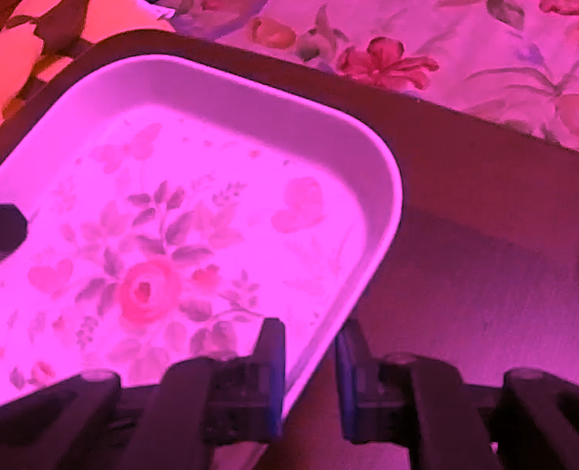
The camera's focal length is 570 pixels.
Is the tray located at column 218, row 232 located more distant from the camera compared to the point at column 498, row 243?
no
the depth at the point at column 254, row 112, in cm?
19.6 cm
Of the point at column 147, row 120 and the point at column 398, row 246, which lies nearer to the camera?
the point at column 147, row 120
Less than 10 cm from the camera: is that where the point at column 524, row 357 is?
no
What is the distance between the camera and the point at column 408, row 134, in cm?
31.9 cm
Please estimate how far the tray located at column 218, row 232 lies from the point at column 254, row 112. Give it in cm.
4.4 cm
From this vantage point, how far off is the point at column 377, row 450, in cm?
21.6 cm
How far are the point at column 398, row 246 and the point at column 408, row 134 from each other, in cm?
7.8 cm
